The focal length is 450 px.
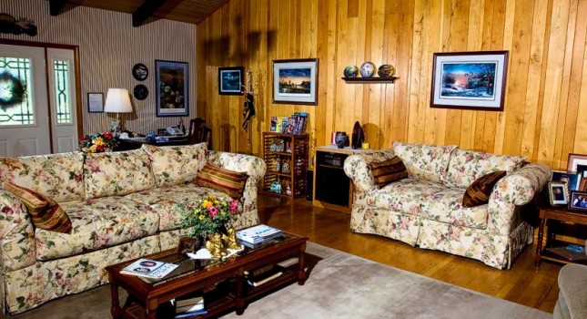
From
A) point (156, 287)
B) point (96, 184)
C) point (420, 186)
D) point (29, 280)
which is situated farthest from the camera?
point (420, 186)

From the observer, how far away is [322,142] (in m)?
6.18

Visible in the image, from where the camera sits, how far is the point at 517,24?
4.50 meters

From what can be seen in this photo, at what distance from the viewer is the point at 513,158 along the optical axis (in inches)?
167

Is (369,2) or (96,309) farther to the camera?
(369,2)

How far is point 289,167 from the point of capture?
631 centimetres

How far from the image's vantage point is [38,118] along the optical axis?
6.27m

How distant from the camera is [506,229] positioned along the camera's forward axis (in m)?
3.70

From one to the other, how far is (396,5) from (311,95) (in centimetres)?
163

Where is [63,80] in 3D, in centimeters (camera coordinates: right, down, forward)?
(-333, -114, 646)

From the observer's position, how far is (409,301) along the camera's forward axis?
315cm

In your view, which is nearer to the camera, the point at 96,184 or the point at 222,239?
the point at 222,239

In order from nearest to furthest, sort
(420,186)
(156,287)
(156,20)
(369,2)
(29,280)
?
(156,287) → (29,280) → (420,186) → (369,2) → (156,20)

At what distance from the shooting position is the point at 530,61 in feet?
14.6

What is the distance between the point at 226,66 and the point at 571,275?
6197 mm

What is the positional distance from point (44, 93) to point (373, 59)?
15.0 feet

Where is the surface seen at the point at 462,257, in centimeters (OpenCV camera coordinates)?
(153, 89, 405)

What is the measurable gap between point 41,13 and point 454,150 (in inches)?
224

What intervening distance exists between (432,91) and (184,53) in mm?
4565

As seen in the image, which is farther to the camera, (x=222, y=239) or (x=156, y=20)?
(x=156, y=20)

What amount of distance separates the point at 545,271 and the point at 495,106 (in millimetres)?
1771

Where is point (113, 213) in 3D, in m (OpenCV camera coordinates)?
(-1.36, 0.41, 3.38)

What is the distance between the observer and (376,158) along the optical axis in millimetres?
4734
